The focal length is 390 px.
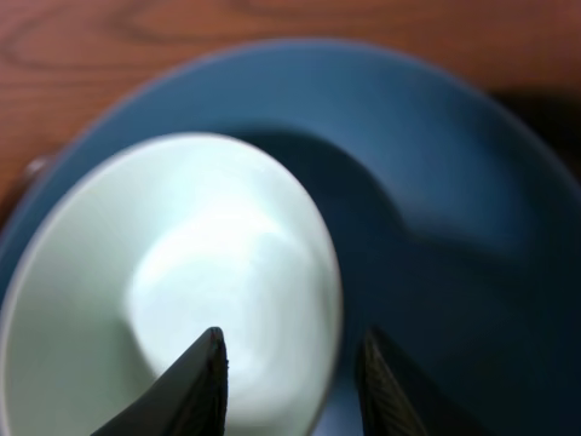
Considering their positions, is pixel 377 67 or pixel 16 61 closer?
pixel 377 67

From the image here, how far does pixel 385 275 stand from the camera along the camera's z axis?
0.150m

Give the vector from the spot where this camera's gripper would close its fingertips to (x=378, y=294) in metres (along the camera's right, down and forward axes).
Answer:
(0.035, -0.006, 0.053)

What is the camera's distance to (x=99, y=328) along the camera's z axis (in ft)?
0.486

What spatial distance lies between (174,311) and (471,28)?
7.24 inches

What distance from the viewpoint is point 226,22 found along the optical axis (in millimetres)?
238

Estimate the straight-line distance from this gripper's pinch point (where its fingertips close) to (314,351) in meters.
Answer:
0.046

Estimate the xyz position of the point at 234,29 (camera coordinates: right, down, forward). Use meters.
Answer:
(-0.034, -0.113, 0.233)

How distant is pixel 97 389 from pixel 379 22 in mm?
209

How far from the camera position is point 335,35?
207 millimetres

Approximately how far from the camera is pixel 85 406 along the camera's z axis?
137 mm

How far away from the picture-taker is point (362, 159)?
154 mm

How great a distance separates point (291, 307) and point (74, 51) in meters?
0.255

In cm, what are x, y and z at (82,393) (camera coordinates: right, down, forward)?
(-7.4, 6.3, 13.9)

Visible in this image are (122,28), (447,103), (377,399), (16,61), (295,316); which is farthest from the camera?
(16,61)

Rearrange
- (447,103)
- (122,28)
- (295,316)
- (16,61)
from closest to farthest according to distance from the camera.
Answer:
(447,103) < (295,316) < (122,28) < (16,61)

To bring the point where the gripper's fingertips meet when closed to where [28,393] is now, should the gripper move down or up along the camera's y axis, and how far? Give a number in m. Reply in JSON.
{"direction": "down", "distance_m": 0.023}

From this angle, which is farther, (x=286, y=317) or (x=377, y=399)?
(x=286, y=317)

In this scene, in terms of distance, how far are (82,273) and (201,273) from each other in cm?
4.3

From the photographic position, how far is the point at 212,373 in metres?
0.077

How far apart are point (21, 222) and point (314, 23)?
0.566 feet

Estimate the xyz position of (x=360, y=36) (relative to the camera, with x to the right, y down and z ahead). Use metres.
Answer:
(0.036, -0.093, 0.202)

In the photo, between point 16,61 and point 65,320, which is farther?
point 16,61

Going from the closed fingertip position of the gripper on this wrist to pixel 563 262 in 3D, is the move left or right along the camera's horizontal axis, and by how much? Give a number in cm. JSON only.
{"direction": "right", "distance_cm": 7.4}

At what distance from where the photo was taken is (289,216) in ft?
0.439

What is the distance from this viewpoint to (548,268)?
0.110m

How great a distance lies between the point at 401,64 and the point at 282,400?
0.397ft
